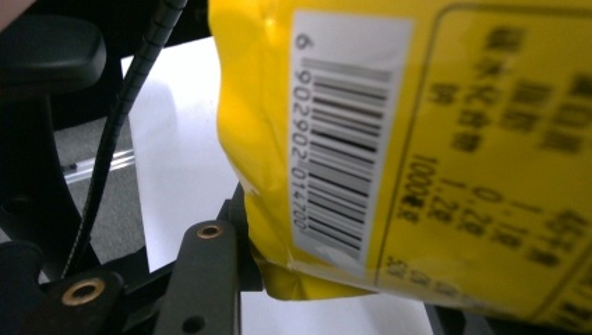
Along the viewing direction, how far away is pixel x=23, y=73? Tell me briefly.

Estimated at 18.3cm.

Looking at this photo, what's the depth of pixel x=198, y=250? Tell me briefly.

7.2cm from the camera.

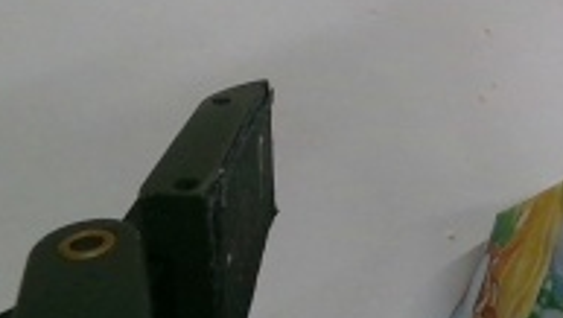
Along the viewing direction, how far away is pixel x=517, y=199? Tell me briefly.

Estimated at 23.1cm.

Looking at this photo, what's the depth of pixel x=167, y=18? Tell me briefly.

22.5cm from the camera.

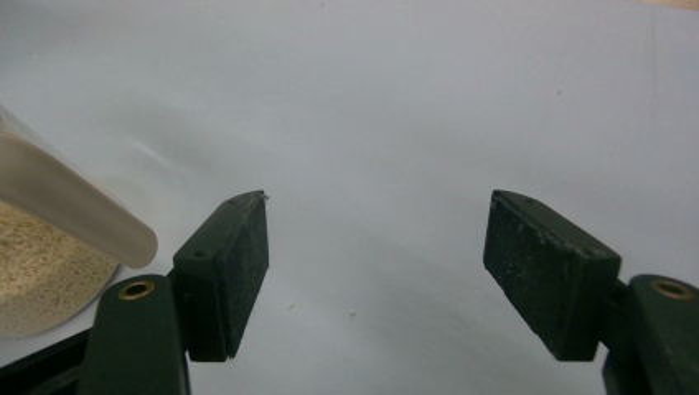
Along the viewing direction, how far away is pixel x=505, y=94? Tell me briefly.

Estimated at 20.5cm.

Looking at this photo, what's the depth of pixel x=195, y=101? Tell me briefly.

23.5cm from the camera.

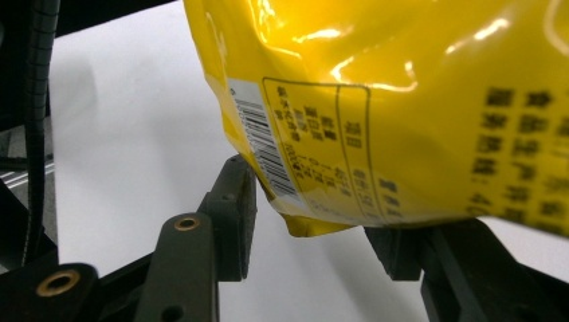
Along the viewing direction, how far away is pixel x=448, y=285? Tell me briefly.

Estimated at 6.5cm.

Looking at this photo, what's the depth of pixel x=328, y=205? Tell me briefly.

6.8cm from the camera.

